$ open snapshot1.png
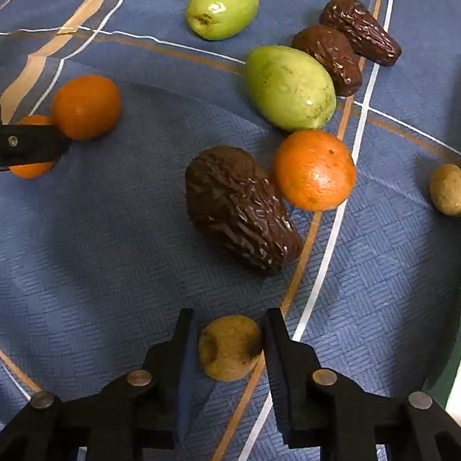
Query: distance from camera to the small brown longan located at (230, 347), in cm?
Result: Roughly 10.8 cm.
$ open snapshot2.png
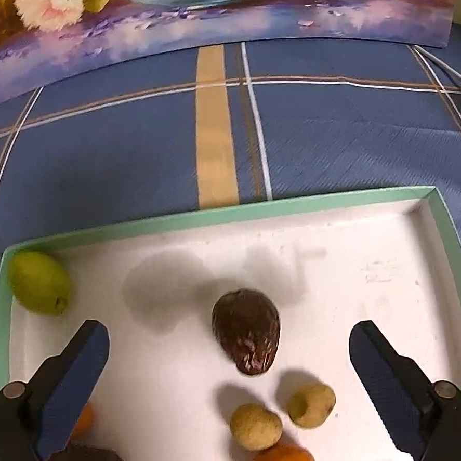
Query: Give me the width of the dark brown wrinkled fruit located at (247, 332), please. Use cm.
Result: Around 3.4 cm across.
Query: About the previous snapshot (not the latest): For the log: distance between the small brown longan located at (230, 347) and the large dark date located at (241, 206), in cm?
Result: Around 5.1 cm, point to point.
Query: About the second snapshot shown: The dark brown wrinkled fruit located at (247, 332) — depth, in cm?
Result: Close to 14.8 cm.
